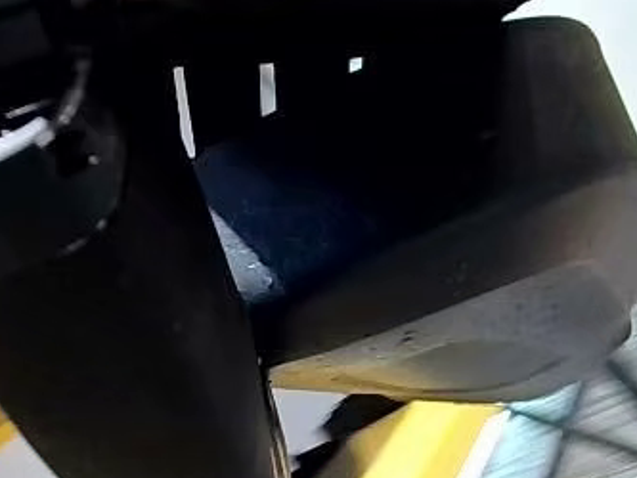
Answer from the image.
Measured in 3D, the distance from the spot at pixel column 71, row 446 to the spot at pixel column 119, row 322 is 22 mm.
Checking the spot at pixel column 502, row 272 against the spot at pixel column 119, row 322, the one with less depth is the spot at pixel column 119, row 322.
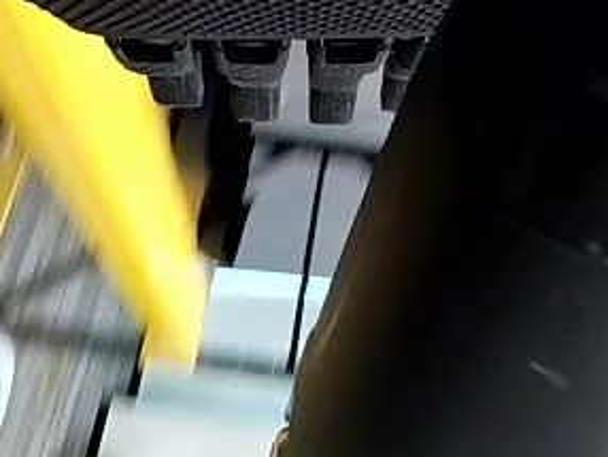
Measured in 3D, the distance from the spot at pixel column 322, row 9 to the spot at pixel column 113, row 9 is 27 mm.
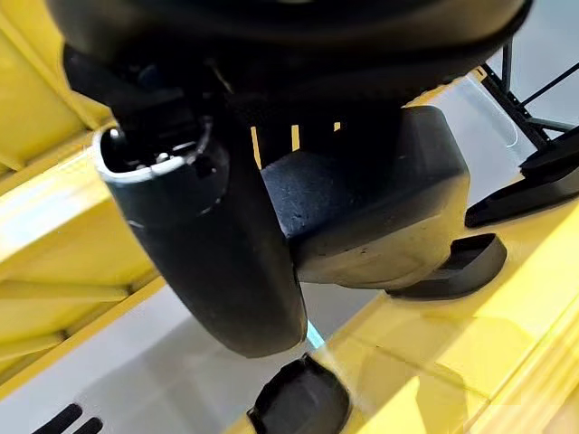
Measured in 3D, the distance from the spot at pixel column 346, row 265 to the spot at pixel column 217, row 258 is 40 mm.
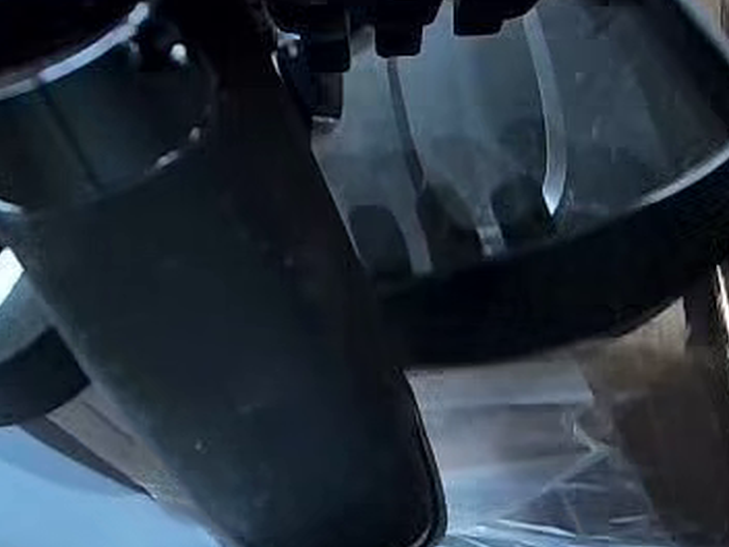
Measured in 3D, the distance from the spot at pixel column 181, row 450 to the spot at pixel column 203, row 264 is 26 mm.
